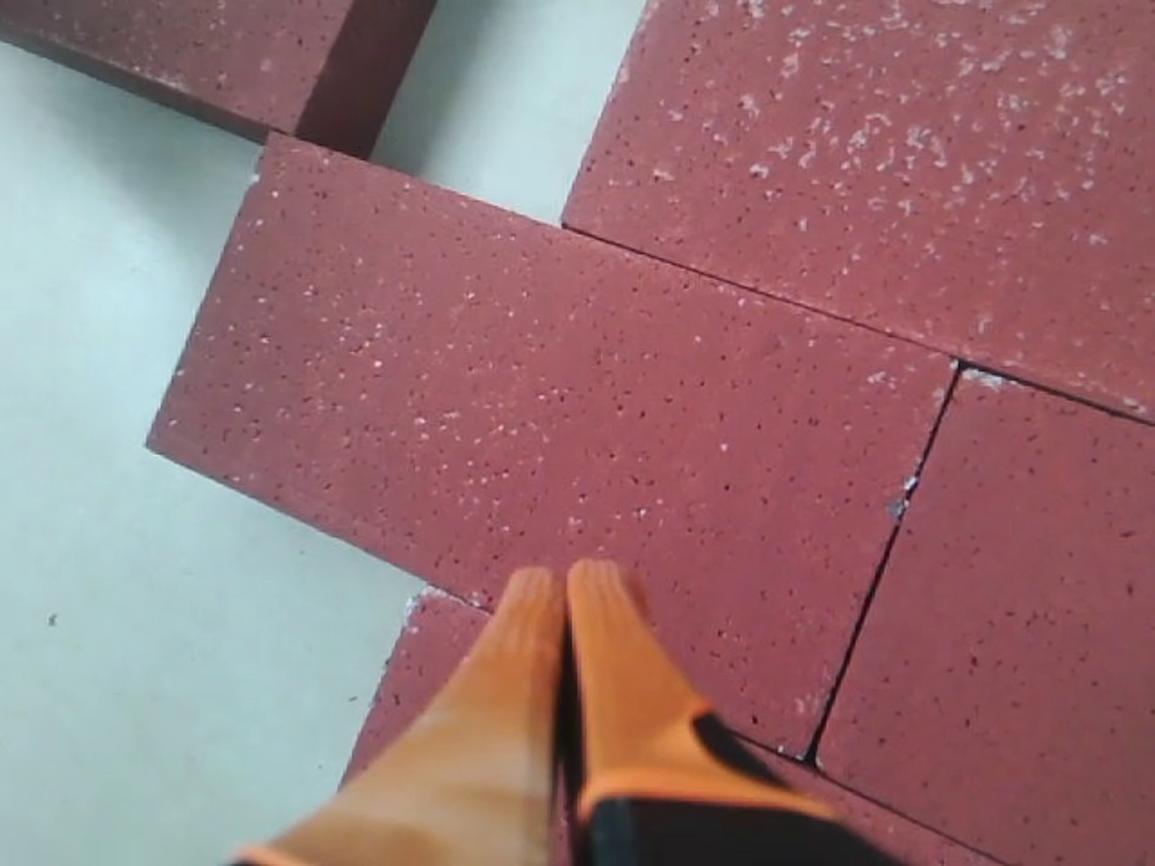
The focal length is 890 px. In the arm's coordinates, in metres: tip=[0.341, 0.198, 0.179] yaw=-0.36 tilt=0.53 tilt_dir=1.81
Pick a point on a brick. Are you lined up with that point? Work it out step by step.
Brick: pixel (993, 717)
Spot straight below the gripper: (719, 542)
Offset right in the image ≈ 0.072 m
Offset up in the image ≈ -0.041 m
Image right, in the arm's axes = (cos(yaw), sin(yaw)) = (cos(-0.36), sin(-0.36)) = (0.936, -0.352)
Image up, in the arm's axes = (-sin(yaw), cos(yaw)) = (0.352, 0.936)
Move = offset right × image right + offset up × image up = 0.072 × (0.936, -0.352) + (-0.041) × (0.352, 0.936) = (0.053, -0.064) m
Goal = tip + move = (0.341, 0.198) + (0.053, -0.064) = (0.394, 0.134) m
Length of the move = √(0.053² + (-0.064)²) = 0.083 m
Lined up (within 0.02 m)? 0.083 ≥ 0.02, so no
